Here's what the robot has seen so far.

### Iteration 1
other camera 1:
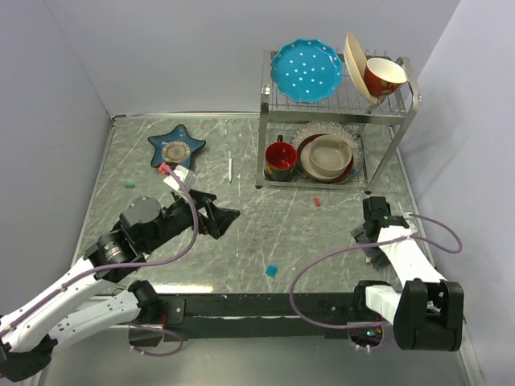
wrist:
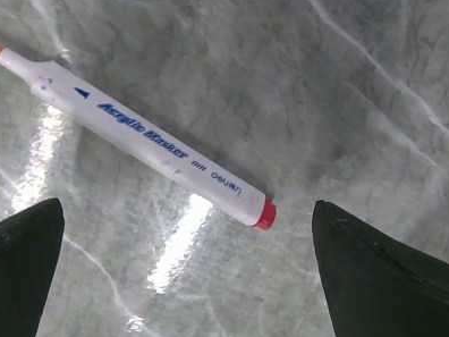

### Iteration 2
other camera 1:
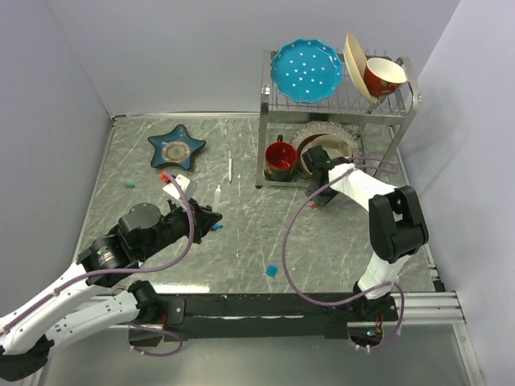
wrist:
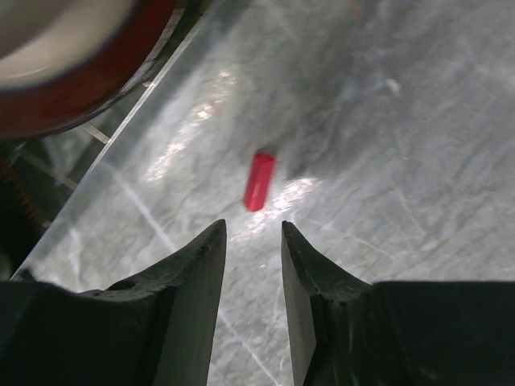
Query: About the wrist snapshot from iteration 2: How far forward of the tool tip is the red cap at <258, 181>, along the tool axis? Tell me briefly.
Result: Close to 2.9 cm.
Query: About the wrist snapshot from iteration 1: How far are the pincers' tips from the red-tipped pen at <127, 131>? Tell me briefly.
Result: Estimated at 3.3 cm.
